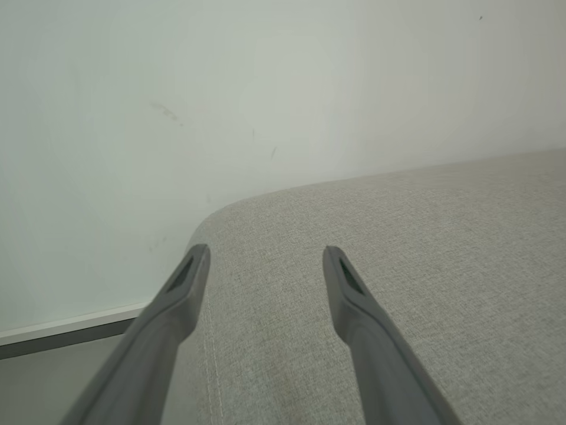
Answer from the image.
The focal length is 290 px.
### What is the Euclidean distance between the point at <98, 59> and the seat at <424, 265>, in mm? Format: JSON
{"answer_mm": 450}

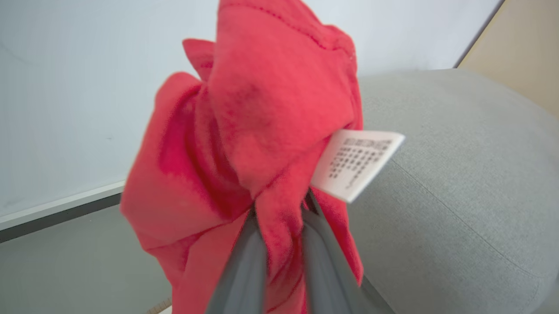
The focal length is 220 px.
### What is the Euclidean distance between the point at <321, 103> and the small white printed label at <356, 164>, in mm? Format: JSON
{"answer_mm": 28}

